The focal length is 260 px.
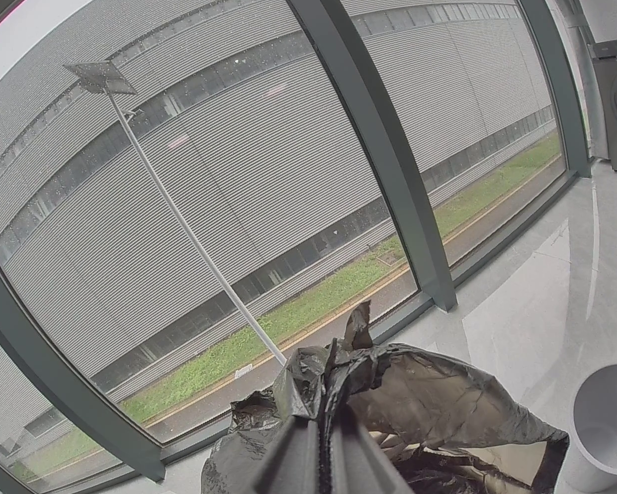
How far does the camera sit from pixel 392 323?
3.290 feet

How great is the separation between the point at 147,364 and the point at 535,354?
1348 mm

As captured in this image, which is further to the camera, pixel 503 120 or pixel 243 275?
pixel 503 120

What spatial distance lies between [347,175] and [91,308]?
3.348ft

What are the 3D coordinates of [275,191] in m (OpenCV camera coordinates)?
(-0.108, -0.181, 0.828)

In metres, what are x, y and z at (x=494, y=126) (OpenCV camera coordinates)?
(0.868, -0.588, 0.983)

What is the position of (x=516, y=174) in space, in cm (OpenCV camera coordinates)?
(108.2, -39.9, 109.1)

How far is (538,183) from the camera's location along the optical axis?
116.4 centimetres

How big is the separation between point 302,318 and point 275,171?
0.540m

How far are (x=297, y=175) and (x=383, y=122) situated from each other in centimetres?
31.8

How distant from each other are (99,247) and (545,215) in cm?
202.4

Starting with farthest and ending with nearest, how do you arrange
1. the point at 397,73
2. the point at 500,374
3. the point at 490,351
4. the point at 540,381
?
the point at 397,73 → the point at 490,351 → the point at 500,374 → the point at 540,381

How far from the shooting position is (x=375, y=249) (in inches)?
38.54

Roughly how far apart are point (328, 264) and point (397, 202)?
13.27 inches

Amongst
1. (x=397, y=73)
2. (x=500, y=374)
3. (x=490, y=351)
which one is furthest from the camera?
(x=397, y=73)

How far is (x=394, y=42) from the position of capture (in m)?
0.775

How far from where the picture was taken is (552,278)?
75.9cm

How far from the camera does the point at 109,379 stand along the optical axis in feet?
2.602

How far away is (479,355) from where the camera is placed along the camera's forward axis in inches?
27.69

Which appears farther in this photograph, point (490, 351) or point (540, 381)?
point (490, 351)

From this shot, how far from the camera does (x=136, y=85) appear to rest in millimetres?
635

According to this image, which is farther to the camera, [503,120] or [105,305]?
[503,120]

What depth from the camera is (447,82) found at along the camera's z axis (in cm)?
86.8
